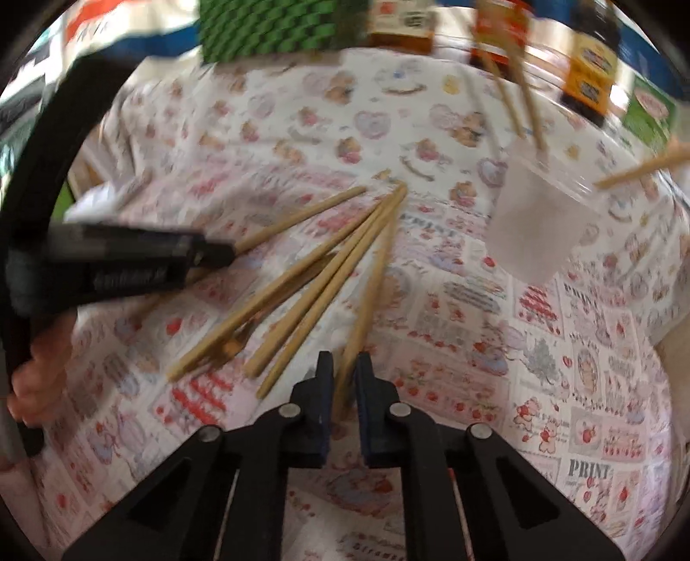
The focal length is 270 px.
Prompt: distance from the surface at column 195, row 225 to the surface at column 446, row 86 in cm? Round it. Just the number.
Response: 26

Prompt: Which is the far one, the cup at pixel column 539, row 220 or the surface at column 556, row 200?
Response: cup at pixel column 539, row 220

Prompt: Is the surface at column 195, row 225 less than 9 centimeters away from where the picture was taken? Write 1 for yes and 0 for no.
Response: 0

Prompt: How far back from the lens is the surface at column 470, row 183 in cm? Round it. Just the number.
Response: 23

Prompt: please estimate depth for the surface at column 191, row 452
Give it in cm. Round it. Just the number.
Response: 5

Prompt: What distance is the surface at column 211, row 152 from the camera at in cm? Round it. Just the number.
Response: 31

